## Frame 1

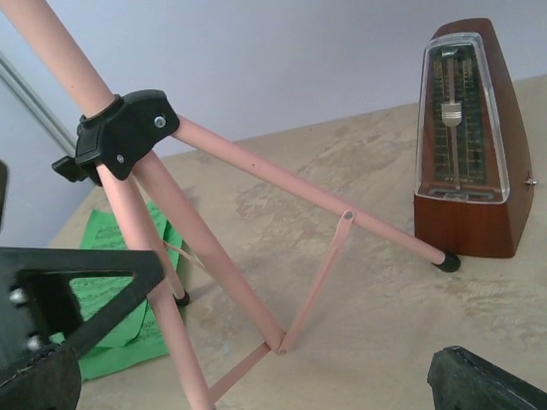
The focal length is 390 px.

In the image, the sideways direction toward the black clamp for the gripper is left.
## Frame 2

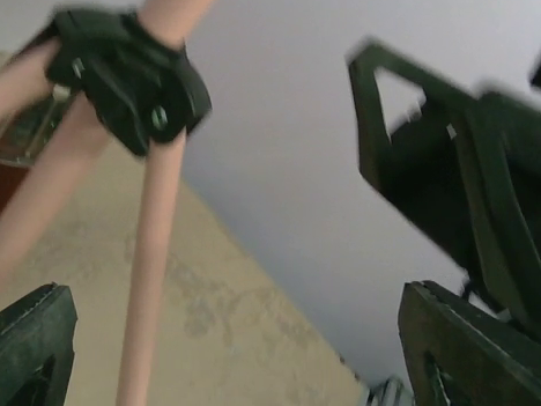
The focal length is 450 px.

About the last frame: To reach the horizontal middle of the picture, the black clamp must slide right.
